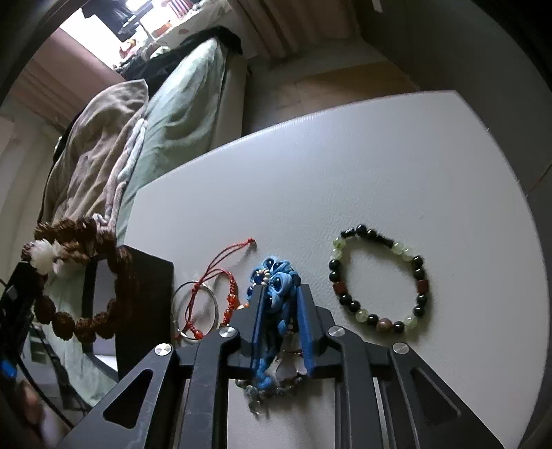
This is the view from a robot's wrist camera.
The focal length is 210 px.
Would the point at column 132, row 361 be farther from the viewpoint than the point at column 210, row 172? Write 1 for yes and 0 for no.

0

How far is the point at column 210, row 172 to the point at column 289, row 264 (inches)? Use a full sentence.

The 3D distance between the point at column 210, row 172 and the point at column 289, row 264 comes to 5.3 in.

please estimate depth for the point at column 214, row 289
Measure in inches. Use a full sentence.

The distance between the camera and the point at column 214, row 289 comes out to 6.2 in.

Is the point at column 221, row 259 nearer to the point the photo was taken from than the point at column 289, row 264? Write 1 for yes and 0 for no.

0

